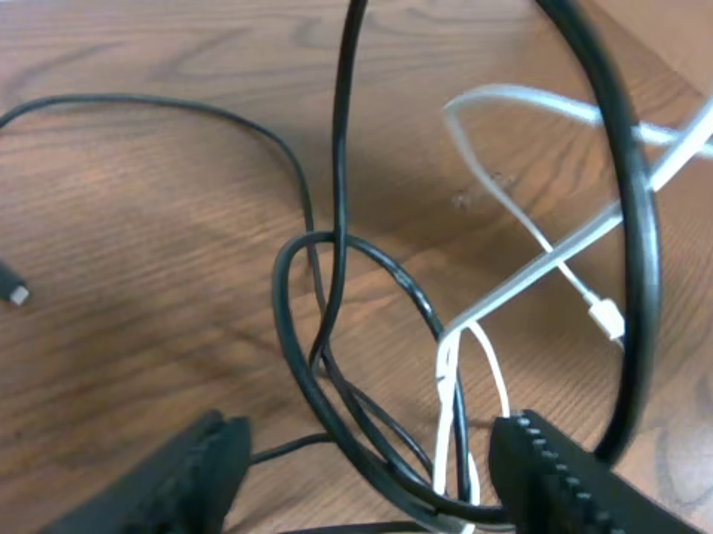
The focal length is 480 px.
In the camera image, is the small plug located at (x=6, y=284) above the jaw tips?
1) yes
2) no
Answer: 1) yes
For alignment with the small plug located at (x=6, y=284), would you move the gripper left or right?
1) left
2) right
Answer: 1) left
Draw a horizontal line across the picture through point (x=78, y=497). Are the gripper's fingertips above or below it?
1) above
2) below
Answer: 1) above
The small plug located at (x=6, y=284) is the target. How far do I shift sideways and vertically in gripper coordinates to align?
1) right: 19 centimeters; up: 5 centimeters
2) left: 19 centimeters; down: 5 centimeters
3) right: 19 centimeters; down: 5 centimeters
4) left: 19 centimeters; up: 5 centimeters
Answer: 2) left: 19 centimeters; down: 5 centimeters
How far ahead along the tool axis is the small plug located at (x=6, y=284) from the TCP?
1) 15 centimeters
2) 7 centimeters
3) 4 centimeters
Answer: 1) 15 centimeters
